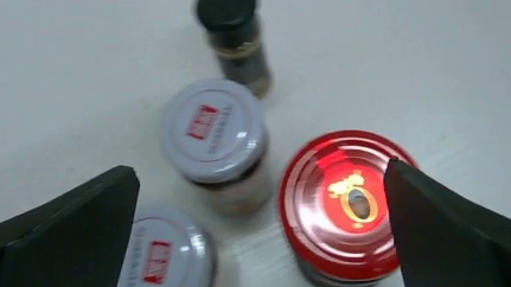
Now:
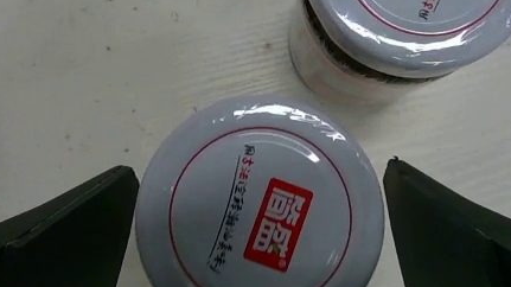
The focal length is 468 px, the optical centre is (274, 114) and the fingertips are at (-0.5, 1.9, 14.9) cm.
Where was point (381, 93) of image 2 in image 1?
[219, 197]
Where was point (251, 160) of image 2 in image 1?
[143, 234]
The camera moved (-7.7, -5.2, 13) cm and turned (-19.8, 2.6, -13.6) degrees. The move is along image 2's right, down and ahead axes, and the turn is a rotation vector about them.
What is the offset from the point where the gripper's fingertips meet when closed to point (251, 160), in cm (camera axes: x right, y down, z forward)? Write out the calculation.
Same point in image 1: (143, 234)
Lens distortion: small
With the camera's turn undone = (143, 234) rotated by (19.8, -2.6, 13.6) degrees = (117, 35)
Shift in x = 117 − 251 = -134 px
Pixels from centre = 117 − 274 = -157 px
Depth = (focal length × move right − pixels from centre × move ahead) ÷ shift = (468 × (-7.7) − (-157) × 13) ÷ (-134) = (-3603.6 − (-2041)) ÷ (-134) = -1562.6 ÷ (-134) = 11.7 cm
Right of the camera = (x − centre x) × depth ÷ focal length = (251 − 274) × 11.7 ÷ 468 = -0.6 cm
Down from the camera = (y − centre y) × depth ÷ focal length = (160 − 114) × 11.7 ÷ 468 = 1.1 cm
From the fingertips = (right, down, depth) − fingertips = (-0.6, 1.1, 11.7) − (-0.5, 1.9, 14.9) = (-0.1, -0.8, -3.2) cm
Would closing now pinch that exact spot? no
